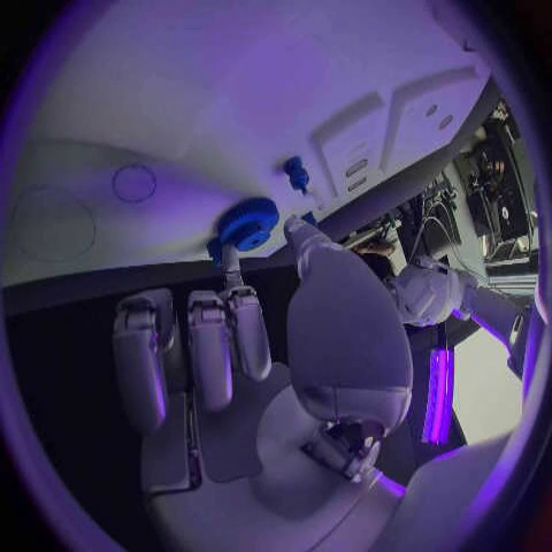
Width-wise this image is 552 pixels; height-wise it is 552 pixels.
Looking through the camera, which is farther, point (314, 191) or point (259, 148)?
point (314, 191)

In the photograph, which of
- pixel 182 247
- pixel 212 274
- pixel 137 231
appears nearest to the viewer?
pixel 137 231

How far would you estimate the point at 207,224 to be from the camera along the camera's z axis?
0.12m

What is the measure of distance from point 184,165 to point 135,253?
8.4cm

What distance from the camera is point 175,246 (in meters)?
0.13

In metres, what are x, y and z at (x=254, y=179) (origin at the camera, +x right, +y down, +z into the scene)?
(-0.013, -0.055, 0.102)

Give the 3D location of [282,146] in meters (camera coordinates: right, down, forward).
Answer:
(0.006, -0.064, 0.083)

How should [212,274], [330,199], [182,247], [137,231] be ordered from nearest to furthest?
1. [137,231]
2. [182,247]
3. [330,199]
4. [212,274]

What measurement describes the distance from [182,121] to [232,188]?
0.06 meters

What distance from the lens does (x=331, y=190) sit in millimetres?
160

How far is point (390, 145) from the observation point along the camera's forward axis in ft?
0.33

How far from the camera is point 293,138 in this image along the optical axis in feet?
0.26

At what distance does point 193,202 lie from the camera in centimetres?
9.3

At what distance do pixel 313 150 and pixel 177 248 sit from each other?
0.14 metres

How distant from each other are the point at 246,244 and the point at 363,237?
1.57m

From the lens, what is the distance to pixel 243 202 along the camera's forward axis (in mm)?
120

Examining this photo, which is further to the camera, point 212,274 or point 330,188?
point 212,274

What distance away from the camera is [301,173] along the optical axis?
0.10 metres

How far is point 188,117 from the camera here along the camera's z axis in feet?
0.15

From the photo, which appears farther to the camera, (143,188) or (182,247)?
(182,247)

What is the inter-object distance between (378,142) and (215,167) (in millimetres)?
132

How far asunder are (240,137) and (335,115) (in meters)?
0.06

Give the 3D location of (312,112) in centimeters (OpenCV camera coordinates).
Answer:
(2.2, -7.2, 6.5)
